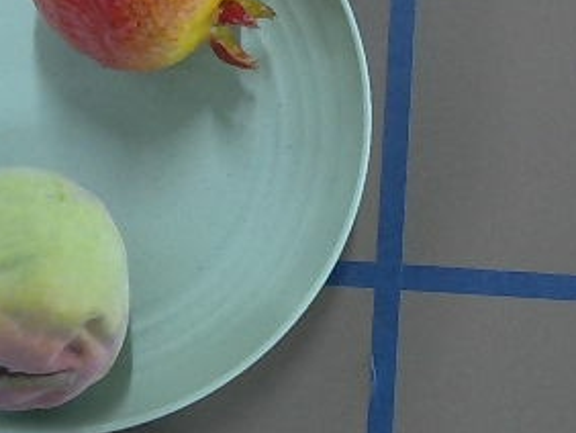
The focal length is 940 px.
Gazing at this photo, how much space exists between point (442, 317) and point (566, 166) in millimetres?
80

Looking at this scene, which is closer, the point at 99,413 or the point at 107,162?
the point at 99,413

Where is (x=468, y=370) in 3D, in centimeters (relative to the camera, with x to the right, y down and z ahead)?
(7.0, 6.0, 36.9)

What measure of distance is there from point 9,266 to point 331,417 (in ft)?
0.480

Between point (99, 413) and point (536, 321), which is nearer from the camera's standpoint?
point (99, 413)

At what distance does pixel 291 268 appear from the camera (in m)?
0.348

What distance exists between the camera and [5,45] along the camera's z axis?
0.361 metres

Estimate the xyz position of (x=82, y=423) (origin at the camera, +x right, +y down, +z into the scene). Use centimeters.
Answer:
(-7.3, 7.3, 33.2)

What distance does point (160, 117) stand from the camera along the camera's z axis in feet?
1.195

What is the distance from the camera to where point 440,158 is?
37.7 cm

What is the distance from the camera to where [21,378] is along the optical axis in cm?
29.1

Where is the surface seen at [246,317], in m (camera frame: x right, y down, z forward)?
(-0.015, 0.037, 0.347)

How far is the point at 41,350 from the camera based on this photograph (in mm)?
280

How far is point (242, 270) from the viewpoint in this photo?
35.6 centimetres

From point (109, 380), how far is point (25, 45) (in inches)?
5.21

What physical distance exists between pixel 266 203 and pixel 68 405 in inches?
4.09

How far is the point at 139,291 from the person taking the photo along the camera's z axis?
0.356 metres

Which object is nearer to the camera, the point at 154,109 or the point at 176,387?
the point at 176,387

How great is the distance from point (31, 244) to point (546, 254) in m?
0.204

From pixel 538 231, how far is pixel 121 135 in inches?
6.63

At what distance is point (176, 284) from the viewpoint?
0.357 m
